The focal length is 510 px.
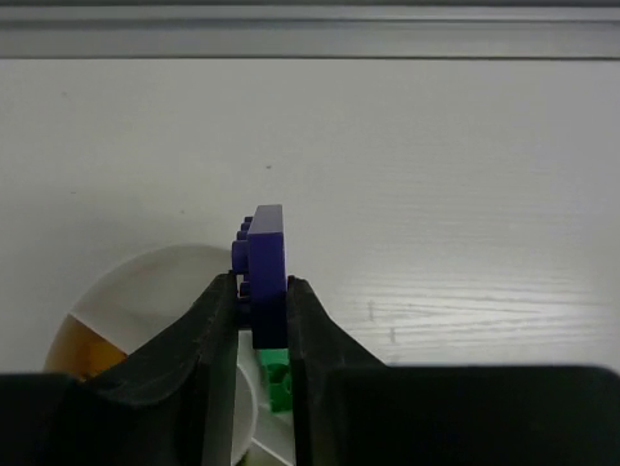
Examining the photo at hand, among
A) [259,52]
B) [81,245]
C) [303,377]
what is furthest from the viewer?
[259,52]

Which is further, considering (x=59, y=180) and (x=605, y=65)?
(x=605, y=65)

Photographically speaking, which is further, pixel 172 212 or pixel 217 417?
pixel 172 212

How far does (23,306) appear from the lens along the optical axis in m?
0.326

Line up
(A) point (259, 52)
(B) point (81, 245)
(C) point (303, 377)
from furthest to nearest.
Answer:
(A) point (259, 52), (B) point (81, 245), (C) point (303, 377)

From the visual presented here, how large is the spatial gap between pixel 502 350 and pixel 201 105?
0.265m

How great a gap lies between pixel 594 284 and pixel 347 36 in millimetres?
246

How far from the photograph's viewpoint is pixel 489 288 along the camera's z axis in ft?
1.151

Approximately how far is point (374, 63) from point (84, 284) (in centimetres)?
25.2

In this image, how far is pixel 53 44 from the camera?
1.126 ft

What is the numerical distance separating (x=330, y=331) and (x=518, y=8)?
14.37 inches

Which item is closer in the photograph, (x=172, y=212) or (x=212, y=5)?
(x=172, y=212)

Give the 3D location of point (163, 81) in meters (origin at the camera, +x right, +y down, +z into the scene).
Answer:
(-0.103, -0.106, 0.348)

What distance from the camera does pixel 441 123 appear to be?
360 millimetres

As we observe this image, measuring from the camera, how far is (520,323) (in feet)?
1.149

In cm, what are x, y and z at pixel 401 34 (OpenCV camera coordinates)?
(6.6, -14.5, 36.8)

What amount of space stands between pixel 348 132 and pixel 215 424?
28.8 cm

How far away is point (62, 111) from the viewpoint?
0.340m

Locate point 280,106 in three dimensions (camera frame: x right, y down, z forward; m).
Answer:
(-0.021, -0.089, 0.352)

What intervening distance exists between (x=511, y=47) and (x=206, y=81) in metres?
0.222

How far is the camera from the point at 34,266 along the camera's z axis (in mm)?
329

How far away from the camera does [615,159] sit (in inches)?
14.43

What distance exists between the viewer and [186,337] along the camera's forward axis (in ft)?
0.313
